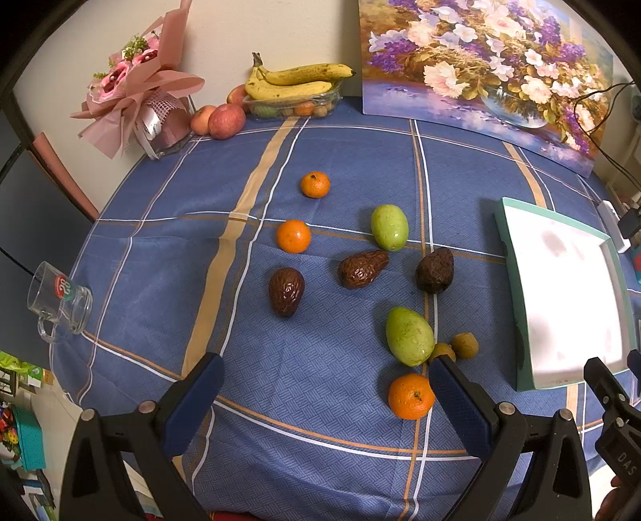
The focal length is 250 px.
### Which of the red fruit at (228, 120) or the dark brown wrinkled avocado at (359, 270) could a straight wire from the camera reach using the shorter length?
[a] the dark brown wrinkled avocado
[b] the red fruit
a

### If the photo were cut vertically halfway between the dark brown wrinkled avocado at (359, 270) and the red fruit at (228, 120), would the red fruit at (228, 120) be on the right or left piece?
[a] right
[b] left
b

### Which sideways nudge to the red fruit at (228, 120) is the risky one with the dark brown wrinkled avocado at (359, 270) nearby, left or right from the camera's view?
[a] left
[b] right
b

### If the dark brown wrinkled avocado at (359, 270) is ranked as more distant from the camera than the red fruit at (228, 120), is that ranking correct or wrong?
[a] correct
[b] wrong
b

